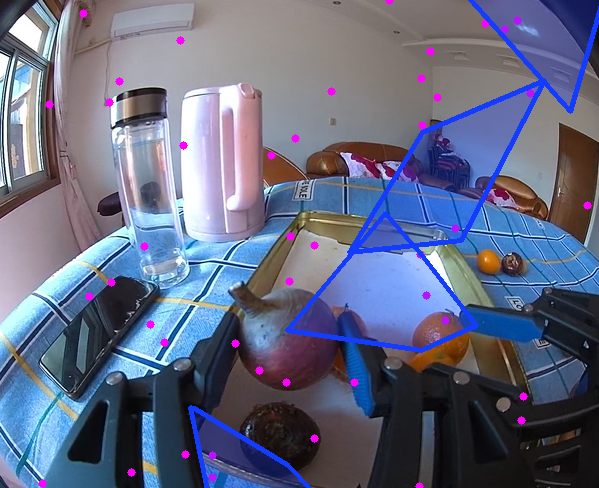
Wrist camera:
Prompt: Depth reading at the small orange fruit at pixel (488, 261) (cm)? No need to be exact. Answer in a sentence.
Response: In this image, the depth of the small orange fruit at pixel (488, 261) is roughly 27 cm.

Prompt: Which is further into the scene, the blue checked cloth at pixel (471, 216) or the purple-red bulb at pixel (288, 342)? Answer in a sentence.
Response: Of the blue checked cloth at pixel (471, 216) and the purple-red bulb at pixel (288, 342), the one sitting further away is the blue checked cloth.

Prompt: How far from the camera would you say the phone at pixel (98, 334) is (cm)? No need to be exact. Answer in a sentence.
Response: The distance between the lens and the phone at pixel (98, 334) is 15 cm.

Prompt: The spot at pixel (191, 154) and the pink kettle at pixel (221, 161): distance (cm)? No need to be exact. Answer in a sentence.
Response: The Euclidean distance from the spot at pixel (191, 154) to the pink kettle at pixel (221, 161) measures 5 cm.

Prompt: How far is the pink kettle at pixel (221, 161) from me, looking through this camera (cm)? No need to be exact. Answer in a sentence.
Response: The distance between the lens and the pink kettle at pixel (221, 161) is 29 cm.

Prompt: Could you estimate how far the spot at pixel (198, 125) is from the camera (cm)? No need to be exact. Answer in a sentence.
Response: The range from the camera to the spot at pixel (198, 125) is 28 cm.

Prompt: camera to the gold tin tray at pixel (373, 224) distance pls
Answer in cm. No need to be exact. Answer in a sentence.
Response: The distance between the lens and the gold tin tray at pixel (373, 224) is 30 cm.

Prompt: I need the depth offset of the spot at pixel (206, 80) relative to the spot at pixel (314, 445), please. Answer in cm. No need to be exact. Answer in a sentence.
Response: Behind the spot at pixel (314, 445), at a greater camera distance, sits the spot at pixel (206, 80), by 173 cm.

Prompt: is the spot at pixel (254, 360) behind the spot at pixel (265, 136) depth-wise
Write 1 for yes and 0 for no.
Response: 0

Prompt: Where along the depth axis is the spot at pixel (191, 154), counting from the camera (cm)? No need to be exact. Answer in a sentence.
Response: Relative to the camera, the spot at pixel (191, 154) sits at a depth of 30 cm.

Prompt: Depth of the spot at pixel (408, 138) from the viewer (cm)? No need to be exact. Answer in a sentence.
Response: Along the camera's viewing axis, the spot at pixel (408, 138) is 351 cm out.

